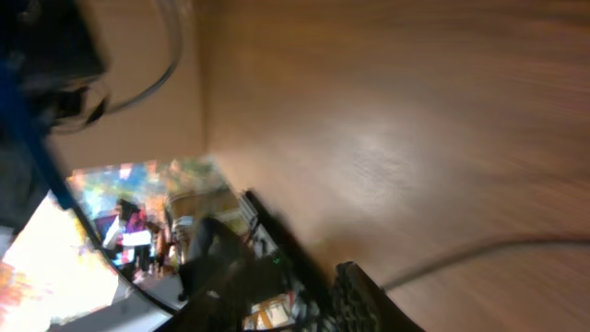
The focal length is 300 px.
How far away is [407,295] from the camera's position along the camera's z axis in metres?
0.27

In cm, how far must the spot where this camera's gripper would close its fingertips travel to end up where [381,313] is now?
3.8

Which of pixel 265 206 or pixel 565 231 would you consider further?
pixel 265 206

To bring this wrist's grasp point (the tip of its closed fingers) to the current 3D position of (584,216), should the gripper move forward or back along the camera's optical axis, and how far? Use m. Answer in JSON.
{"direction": "forward", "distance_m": 0.056}

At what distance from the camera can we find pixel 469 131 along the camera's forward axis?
7.64 inches

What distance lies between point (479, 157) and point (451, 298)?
11.5 centimetres

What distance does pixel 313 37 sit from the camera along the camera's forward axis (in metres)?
0.32

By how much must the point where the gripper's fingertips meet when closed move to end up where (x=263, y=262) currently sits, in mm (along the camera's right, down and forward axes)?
(-42, 106, 339)

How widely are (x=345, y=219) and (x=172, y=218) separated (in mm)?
2224

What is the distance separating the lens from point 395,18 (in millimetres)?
228

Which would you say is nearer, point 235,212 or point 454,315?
point 454,315

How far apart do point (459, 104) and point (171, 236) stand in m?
2.26

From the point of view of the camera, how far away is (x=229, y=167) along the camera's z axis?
28.21 inches

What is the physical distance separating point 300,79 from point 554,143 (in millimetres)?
261

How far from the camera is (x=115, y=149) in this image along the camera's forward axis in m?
0.78

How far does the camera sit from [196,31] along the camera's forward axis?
0.74 meters

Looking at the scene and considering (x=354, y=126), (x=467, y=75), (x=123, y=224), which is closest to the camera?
(x=467, y=75)

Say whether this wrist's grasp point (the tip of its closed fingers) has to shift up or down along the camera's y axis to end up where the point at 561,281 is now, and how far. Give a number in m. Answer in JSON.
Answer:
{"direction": "down", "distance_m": 0.030}

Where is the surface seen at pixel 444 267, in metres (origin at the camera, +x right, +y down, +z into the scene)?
(0.118, 0.079, 0.230)

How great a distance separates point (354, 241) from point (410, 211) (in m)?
0.09

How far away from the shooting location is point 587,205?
0.15 metres

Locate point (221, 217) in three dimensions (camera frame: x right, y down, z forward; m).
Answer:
(-0.583, 0.426, 2.470)

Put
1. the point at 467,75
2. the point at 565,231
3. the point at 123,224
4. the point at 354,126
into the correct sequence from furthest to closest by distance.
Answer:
the point at 123,224
the point at 354,126
the point at 467,75
the point at 565,231

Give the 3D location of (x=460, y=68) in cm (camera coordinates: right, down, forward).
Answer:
(10.8, -6.2, 19.2)

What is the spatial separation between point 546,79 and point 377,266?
21.2cm

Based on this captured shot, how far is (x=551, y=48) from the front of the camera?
5.91 inches

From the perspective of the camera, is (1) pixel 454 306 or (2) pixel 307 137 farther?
(2) pixel 307 137
